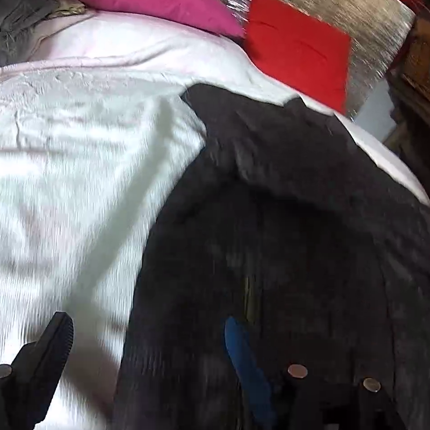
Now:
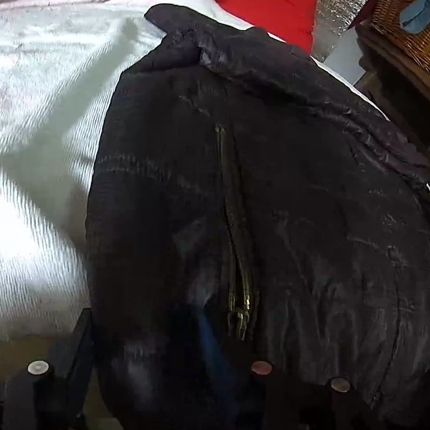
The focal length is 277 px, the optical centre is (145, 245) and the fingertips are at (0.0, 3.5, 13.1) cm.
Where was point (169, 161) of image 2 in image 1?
[193, 347]
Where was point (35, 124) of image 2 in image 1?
[65, 277]
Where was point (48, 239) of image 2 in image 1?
[80, 405]
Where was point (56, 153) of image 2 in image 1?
[87, 317]
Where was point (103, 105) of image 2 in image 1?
[135, 253]
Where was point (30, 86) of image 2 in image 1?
[59, 212]
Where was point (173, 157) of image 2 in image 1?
[198, 335]
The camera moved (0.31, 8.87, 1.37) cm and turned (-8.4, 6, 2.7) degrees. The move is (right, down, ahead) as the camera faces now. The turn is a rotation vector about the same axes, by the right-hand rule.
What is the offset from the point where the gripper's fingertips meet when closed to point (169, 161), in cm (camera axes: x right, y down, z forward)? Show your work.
In image 1: (193, 347)
Lens distortion: too large to triangulate
Estimated depth: about 13.7 cm
Right of the camera = (x - centre x) * depth / focal length = (169 - 145) * 13.7 / 277 = 1.2 cm
Down from the camera = (y - centre y) * depth / focal length = (161 - 245) * 13.7 / 277 = -4.2 cm
From the fingertips = (right, down, depth) - fingertips = (1.2, -4.2, 13.7) - (0.0, 3.5, 13.1) = (1.2, -7.7, 0.6) cm
Is that point where the fingertips would close? no
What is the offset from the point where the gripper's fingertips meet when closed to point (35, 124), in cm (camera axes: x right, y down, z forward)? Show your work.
In image 1: (65, 277)
Lens distortion: too large to triangulate
Estimated depth: about 18.0 cm
Right of the camera: about -8.3 cm
Down from the camera: about -9.0 cm
From the fingertips = (right, down, depth) - fingertips = (-8.3, -9.0, 18.0) - (0.0, 3.5, 13.1) = (-8.3, -12.5, 4.9) cm
Is that point where the fingertips would close? no
